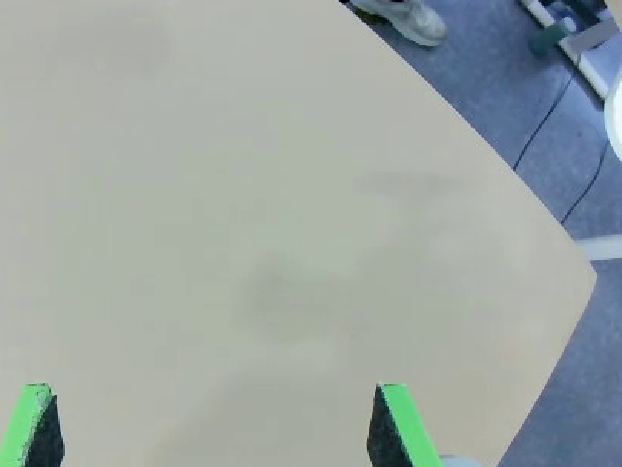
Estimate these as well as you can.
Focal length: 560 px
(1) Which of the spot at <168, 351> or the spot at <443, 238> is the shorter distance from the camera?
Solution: The spot at <168, 351> sits closer.
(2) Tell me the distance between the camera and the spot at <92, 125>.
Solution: Somewhere near 36.7 cm.
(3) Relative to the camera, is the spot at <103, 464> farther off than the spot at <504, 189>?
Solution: No.
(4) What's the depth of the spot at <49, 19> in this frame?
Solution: Depth: 35.6 cm.
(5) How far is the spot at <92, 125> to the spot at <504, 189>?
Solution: Roughly 35.2 cm.
